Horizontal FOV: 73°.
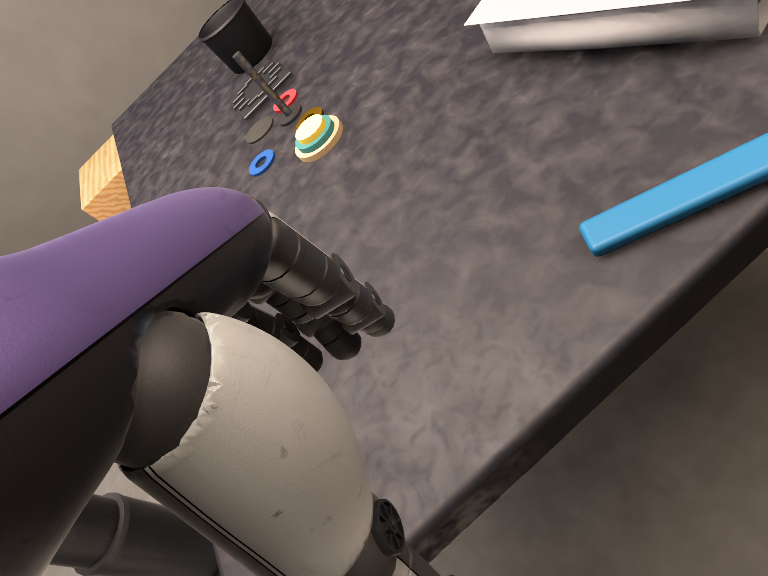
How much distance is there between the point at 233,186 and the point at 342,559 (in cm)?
120.1

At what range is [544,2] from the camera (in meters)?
0.782

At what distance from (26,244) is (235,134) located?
310.2 centimetres

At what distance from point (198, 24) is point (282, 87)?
2567 mm

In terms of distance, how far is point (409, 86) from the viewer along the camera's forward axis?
1.044m

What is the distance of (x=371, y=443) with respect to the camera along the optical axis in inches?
25.72

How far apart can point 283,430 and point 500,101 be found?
0.842 m

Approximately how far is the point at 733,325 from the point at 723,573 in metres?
0.549

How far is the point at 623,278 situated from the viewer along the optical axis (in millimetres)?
583

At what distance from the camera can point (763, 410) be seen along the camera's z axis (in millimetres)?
1120

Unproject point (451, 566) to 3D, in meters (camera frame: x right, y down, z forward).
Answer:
(0.171, 0.706, 1.305)

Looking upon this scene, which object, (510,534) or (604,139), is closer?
(604,139)

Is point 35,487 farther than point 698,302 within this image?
No

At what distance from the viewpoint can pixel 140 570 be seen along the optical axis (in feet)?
3.867

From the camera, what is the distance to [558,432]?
58.2 centimetres

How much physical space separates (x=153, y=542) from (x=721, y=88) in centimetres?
138.2

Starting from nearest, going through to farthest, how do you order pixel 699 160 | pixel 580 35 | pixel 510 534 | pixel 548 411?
1. pixel 548 411
2. pixel 699 160
3. pixel 580 35
4. pixel 510 534

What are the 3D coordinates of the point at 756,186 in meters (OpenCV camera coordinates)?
(0.401, -0.109, 0.555)

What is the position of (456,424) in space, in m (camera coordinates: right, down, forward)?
(0.085, 0.160, 0.603)

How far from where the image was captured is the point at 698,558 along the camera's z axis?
3.452ft

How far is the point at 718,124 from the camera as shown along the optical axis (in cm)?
61.8

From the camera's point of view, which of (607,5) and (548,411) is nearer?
(548,411)

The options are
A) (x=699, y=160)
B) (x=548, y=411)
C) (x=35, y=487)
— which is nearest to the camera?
(x=35, y=487)
